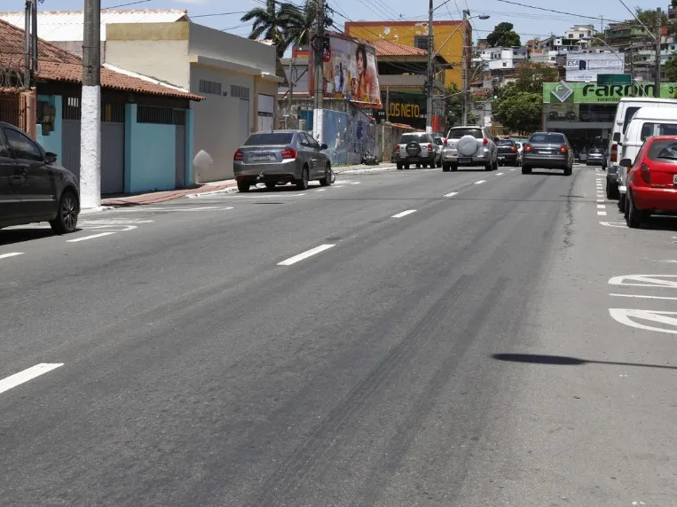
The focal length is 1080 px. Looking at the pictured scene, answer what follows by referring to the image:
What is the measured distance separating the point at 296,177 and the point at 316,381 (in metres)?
22.2

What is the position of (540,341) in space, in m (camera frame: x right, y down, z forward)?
(1.52, 0.66, 8.17)

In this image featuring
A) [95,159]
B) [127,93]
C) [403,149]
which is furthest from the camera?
[403,149]

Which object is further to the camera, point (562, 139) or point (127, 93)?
point (562, 139)

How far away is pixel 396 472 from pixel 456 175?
3402 cm

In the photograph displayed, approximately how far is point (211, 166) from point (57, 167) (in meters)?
20.0

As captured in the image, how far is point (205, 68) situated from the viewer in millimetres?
35161

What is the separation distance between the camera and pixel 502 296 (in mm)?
10276

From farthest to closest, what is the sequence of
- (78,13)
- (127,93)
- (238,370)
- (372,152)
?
(372,152) > (78,13) > (127,93) > (238,370)

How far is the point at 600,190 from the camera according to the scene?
31.1 m

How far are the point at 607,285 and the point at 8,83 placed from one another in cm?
1622

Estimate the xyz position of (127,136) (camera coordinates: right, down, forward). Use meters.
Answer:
(-5.61, -3.10, 28.60)

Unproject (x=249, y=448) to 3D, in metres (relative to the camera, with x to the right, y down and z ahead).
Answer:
(-0.44, 0.96, 5.30)

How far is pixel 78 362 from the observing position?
708 cm

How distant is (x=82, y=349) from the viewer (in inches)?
295

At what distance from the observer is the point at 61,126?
2539 cm

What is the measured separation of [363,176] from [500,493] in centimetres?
3662

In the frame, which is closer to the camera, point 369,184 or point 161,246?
point 161,246

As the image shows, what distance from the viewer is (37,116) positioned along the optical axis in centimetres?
2437

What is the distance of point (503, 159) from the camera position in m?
56.5

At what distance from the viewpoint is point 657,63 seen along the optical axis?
50587 mm

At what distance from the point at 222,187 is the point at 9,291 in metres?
21.4

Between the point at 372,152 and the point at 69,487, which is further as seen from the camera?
the point at 372,152
